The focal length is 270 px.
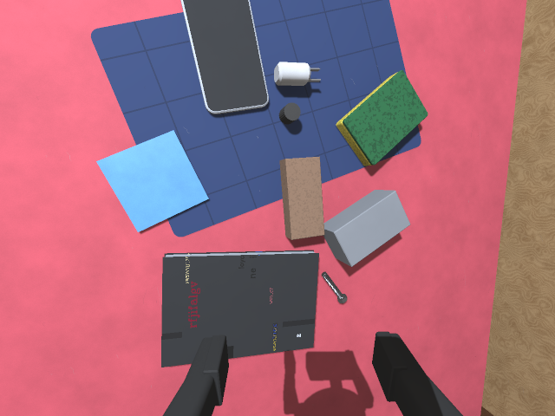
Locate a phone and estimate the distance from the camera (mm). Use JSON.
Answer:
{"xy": [226, 55], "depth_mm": 312}

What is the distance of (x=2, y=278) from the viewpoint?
0.915 ft

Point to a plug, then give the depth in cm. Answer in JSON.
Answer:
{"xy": [293, 74], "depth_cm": 31.6}

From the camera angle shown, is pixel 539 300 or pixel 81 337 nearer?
pixel 81 337

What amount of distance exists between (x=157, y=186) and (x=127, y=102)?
96 millimetres

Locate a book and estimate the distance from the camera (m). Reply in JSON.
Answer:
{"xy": [238, 302], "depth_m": 0.333}

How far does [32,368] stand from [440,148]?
0.597 metres

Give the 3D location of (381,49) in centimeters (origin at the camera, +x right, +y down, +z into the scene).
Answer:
(14.5, -22.0, 37.6)

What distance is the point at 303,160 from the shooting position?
13.00 inches

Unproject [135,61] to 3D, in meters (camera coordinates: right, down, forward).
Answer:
(-0.155, -0.159, 0.294)

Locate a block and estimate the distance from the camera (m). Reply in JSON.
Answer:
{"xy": [365, 226], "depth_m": 0.341}

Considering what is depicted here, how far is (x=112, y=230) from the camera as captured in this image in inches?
11.93

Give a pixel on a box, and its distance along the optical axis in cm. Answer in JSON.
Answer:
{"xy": [302, 198], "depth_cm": 33.4}

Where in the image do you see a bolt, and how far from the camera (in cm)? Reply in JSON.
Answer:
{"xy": [335, 289], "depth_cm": 37.8}

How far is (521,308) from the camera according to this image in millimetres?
552

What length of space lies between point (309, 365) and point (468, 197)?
368 mm

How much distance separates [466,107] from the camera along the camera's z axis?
426 millimetres

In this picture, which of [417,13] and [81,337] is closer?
[81,337]

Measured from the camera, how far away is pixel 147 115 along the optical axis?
30.2 centimetres

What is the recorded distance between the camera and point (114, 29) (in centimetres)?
28.6

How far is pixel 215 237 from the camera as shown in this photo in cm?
33.6

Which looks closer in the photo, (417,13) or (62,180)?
(62,180)
